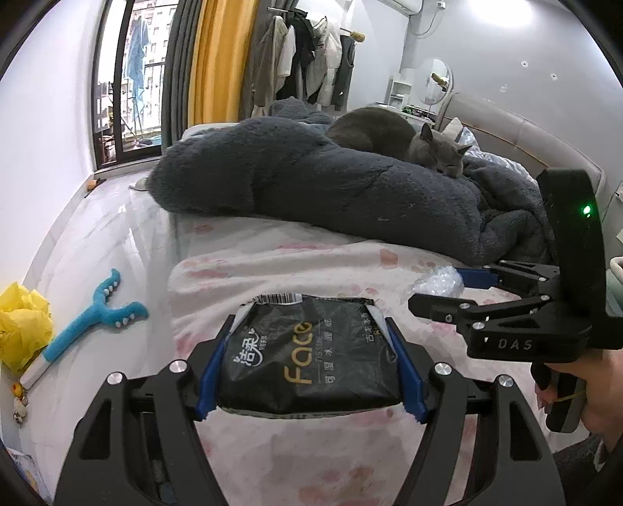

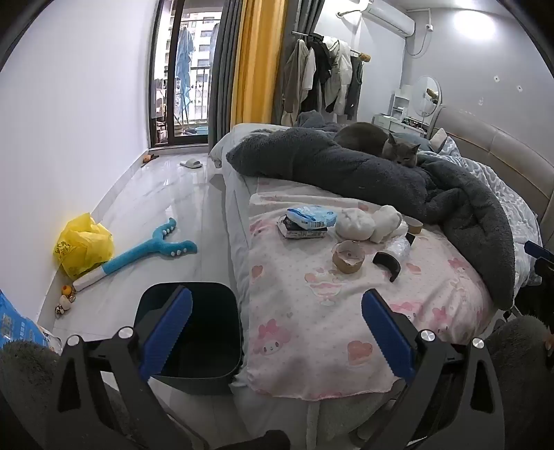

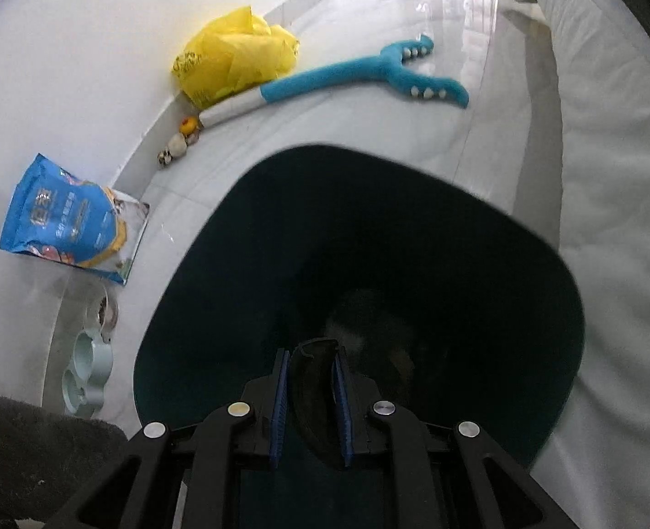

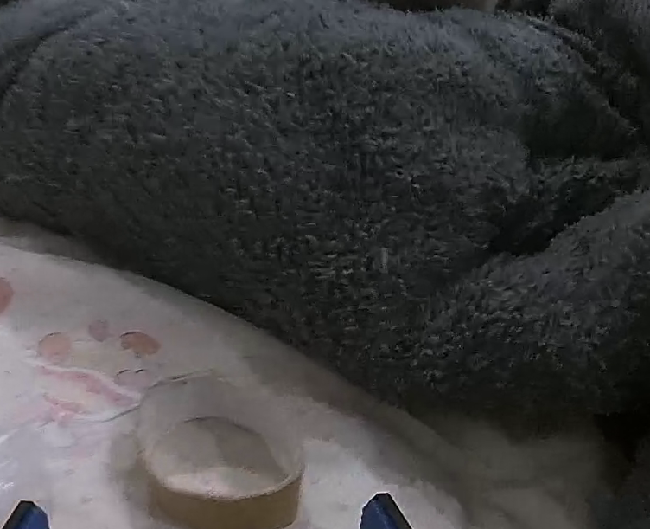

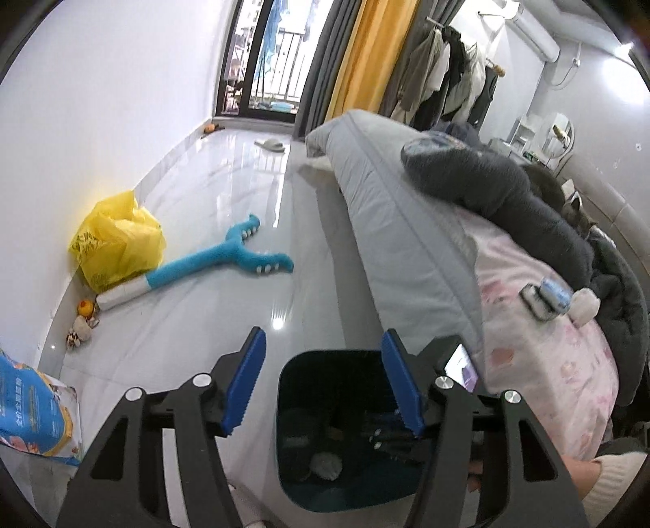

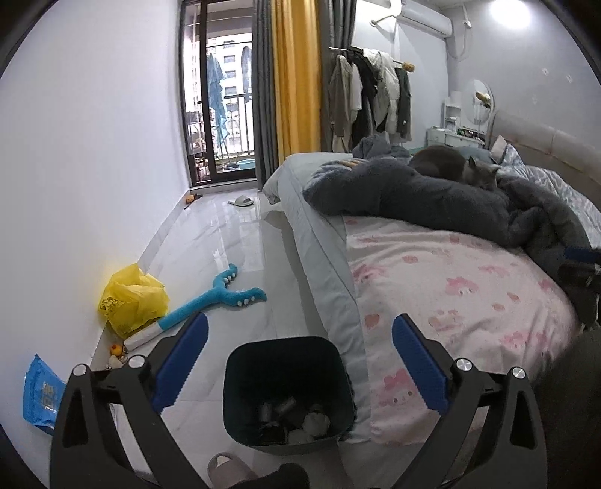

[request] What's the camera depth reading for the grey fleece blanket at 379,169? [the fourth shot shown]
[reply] Roughly 16.6cm.
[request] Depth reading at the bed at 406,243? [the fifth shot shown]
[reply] Roughly 45.6cm.
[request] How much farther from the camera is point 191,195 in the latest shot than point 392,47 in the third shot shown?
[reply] 151.4cm.
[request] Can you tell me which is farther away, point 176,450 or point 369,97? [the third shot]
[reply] Point 369,97.
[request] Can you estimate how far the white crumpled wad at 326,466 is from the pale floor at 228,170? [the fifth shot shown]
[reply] Roughly 131.4cm.
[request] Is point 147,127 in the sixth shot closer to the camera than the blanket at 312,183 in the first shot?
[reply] No.
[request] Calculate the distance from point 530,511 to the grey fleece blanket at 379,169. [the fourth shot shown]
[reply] Roughly 11.8cm.
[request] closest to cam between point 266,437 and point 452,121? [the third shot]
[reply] Point 266,437.
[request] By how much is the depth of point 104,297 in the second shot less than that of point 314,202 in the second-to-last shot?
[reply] 51.8cm.
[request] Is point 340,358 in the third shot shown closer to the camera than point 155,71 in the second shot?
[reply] Yes.
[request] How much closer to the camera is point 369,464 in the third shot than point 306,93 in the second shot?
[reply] 157.9cm.
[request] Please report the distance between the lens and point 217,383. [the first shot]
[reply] Roughly 7.5cm.
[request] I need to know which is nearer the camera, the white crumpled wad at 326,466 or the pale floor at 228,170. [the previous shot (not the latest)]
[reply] The white crumpled wad.
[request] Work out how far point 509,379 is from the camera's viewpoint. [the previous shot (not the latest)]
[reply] Roughly 21.4cm.
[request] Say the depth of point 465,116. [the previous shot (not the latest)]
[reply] Roughly 155.9cm.
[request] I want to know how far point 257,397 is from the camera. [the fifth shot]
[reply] Roughly 49.9cm.
